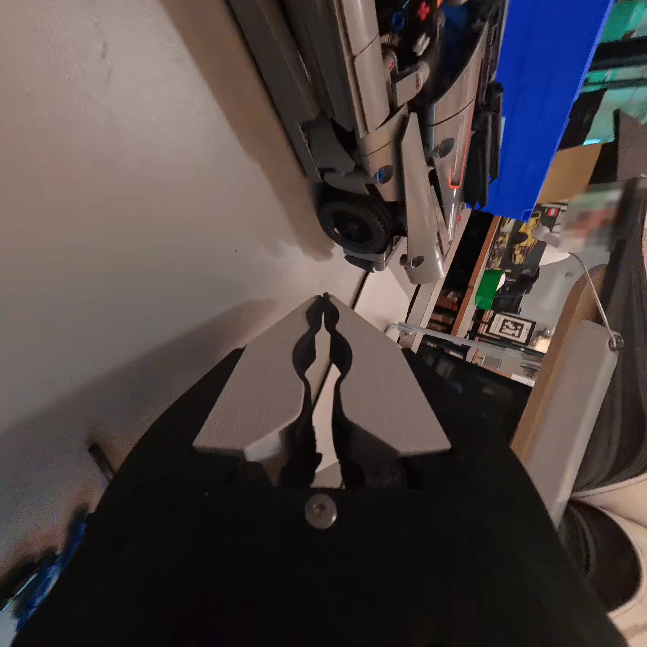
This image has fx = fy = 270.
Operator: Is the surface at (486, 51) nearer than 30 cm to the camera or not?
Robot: Yes
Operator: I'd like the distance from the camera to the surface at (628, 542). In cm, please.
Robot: The camera is 15 cm from the surface at (628, 542).
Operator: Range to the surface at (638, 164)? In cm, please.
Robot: 22 cm.
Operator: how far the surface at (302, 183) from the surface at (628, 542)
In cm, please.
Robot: Roughly 27 cm in a straight line.
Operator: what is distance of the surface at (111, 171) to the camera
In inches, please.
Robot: I'd say 3 in.
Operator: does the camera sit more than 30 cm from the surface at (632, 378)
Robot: No
